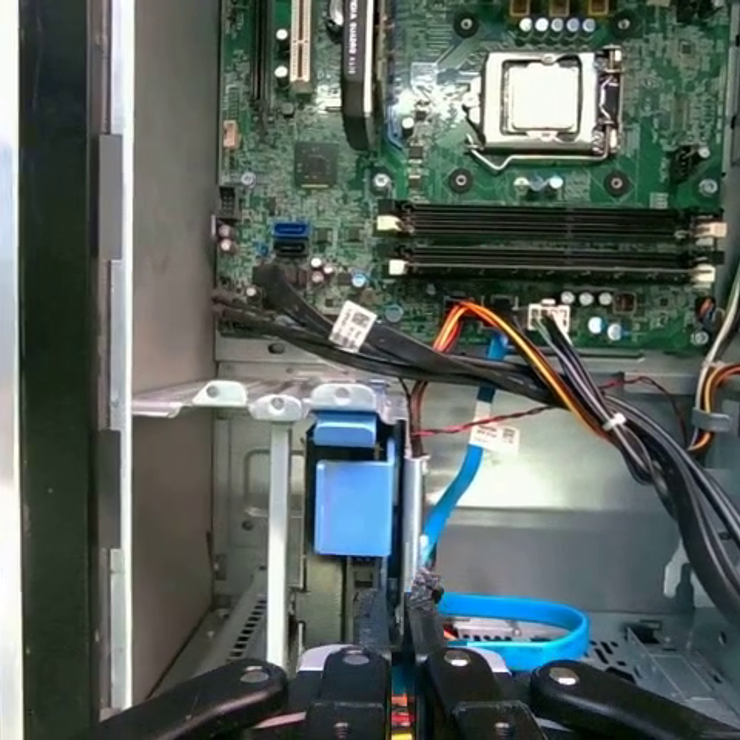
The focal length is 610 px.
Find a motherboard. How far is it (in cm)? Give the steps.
Pixel: (481, 184)
Opposite edges: (221, 162), (721, 177)
Size in the image = sqrt((721 - 221)**2 + (177 - 162)**2) = 500 px
Actual size ~ 24.3 cm
Depth = focal length * actual size / size in the image = 610 * 24.3 / 500 = 29.6 cm
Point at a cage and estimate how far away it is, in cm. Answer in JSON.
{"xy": [278, 410], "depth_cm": 16.6}
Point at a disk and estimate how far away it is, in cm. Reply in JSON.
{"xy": [347, 500], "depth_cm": 16.8}
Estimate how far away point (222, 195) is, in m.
0.30
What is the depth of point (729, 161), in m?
0.30
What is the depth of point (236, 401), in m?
0.17
